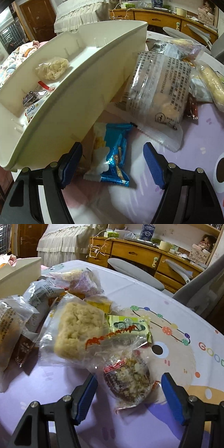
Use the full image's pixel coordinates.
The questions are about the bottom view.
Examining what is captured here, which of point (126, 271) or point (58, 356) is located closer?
point (58, 356)

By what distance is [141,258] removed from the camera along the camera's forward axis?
83.1 cm

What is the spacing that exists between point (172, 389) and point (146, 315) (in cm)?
16.1

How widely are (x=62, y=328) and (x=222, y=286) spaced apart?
0.725 metres

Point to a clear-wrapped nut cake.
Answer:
(129, 380)

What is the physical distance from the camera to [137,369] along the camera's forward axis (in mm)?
105

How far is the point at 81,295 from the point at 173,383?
7.52 inches

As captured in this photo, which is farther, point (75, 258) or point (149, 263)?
point (75, 258)

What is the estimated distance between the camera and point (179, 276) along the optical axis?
28.15 inches

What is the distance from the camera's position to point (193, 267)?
23.67 inches

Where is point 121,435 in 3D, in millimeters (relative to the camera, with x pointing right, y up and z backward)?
(5, -99, -90)

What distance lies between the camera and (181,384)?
130mm

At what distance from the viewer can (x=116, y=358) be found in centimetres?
11.0

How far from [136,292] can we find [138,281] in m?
0.073

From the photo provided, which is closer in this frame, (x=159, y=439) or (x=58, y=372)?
(x=159, y=439)

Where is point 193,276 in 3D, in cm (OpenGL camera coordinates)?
(55.8, 43.8, -63.4)

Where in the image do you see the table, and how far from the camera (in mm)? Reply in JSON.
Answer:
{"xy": [197, 333], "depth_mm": 204}

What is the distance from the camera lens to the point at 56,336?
0.117 m

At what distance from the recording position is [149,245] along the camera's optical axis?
813 mm
